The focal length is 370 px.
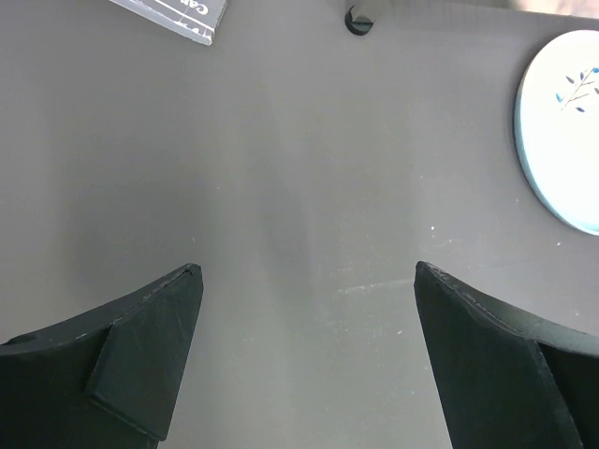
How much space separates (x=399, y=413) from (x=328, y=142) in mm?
228

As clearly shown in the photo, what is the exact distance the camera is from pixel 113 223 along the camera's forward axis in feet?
0.791

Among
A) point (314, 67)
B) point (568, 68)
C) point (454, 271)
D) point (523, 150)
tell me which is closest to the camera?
point (314, 67)

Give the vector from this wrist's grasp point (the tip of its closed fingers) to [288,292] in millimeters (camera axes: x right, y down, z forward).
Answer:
(-13, 31, 125)

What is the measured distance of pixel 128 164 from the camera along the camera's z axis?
246 mm

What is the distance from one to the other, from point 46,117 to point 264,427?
25.9cm

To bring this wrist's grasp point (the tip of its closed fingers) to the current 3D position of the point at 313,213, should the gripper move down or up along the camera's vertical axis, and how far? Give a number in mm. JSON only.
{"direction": "up", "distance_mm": 28}

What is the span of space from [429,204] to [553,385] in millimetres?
264

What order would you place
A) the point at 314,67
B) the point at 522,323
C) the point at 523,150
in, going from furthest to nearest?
the point at 523,150 → the point at 314,67 → the point at 522,323

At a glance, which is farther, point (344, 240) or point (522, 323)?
point (344, 240)

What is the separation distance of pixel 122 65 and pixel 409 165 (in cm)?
23.1

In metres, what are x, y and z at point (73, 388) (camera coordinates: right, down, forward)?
(-0.044, 0.031, 0.069)

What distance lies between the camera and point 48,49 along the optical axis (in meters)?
0.235

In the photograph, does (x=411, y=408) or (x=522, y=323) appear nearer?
(x=522, y=323)

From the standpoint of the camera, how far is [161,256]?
9.81 inches

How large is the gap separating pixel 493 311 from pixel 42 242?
0.830ft

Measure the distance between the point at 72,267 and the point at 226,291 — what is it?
0.328ft

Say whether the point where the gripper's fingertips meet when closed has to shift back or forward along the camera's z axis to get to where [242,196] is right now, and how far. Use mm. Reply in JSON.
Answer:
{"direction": "forward", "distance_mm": 119}

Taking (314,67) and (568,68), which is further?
(568,68)

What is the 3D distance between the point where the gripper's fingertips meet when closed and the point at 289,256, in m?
0.128

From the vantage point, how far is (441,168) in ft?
1.056

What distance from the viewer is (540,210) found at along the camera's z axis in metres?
0.354

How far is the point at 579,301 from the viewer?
363 millimetres

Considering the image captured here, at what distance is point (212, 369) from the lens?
0.256 meters

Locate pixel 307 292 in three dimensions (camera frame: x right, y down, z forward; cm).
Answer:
(0.2, 5.1, 27.9)

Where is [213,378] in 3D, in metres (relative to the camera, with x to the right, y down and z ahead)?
(-0.064, 0.108, 0.256)

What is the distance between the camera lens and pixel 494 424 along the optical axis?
0.278 feet
